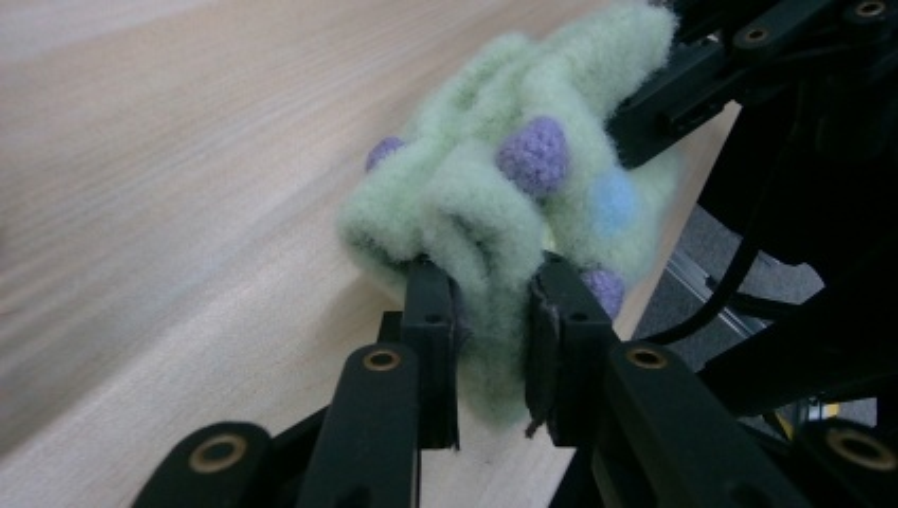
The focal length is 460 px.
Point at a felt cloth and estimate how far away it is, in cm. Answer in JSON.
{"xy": [496, 185], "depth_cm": 8.8}
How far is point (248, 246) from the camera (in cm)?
12.7
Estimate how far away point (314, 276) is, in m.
0.131
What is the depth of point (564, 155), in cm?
9.0
